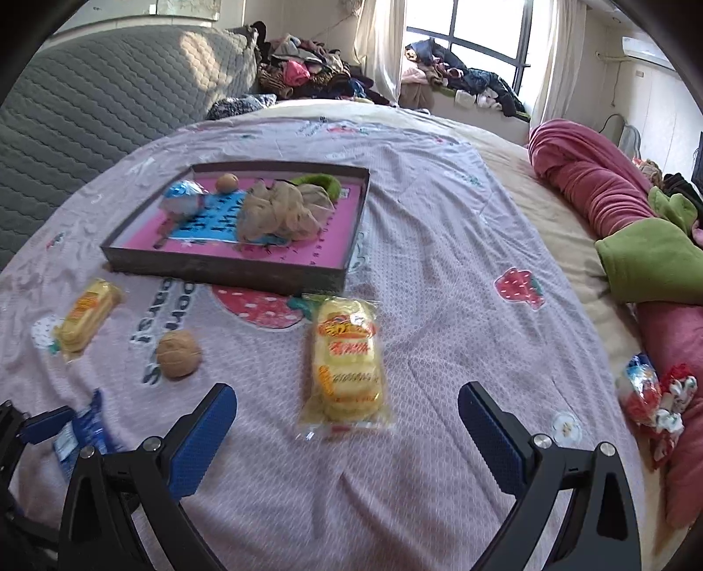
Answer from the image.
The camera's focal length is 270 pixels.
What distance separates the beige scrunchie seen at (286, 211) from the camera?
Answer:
9.1 in
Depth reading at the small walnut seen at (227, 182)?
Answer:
12.7 in
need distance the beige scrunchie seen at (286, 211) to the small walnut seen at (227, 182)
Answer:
6.7 in
